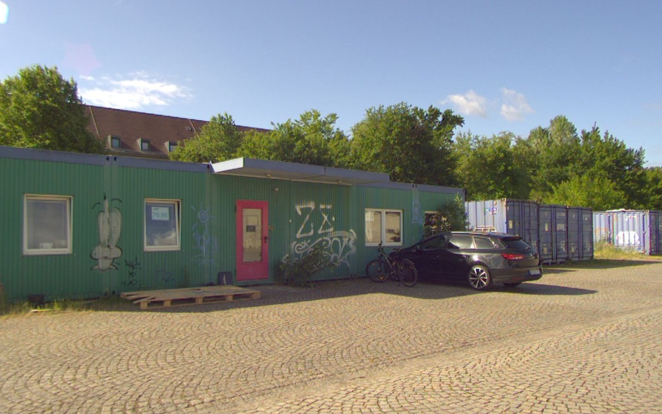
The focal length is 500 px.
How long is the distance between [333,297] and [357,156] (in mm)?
32365

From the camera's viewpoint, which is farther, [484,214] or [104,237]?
[484,214]

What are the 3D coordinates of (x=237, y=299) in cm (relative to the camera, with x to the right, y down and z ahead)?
(-187, 177, 994)

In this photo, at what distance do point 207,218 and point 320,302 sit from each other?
13.4ft

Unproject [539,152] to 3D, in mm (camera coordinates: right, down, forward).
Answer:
(26994, -6853, 67175)

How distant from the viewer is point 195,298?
32.2ft

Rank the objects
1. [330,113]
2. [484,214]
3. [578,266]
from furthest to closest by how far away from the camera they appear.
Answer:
[330,113] → [484,214] → [578,266]

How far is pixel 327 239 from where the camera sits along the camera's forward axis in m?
14.9

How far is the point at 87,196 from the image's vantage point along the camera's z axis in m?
10.4

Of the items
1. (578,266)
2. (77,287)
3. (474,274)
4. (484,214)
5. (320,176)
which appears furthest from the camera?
(484,214)

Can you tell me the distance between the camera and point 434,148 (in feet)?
168

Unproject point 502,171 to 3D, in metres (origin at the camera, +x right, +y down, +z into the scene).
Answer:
(19.28, -3.89, 58.21)

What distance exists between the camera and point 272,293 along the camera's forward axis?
35.1 ft

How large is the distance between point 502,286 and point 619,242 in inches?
892

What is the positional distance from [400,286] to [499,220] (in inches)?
407

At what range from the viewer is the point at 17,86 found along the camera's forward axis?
32.2 metres

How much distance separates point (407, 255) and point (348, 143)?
32.1 meters

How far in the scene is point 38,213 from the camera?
48.6 feet

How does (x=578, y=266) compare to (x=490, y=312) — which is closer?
(x=490, y=312)

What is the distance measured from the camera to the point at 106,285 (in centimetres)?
1054

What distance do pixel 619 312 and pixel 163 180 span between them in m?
9.65

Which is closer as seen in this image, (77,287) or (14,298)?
(14,298)

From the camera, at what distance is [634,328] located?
7.83 m
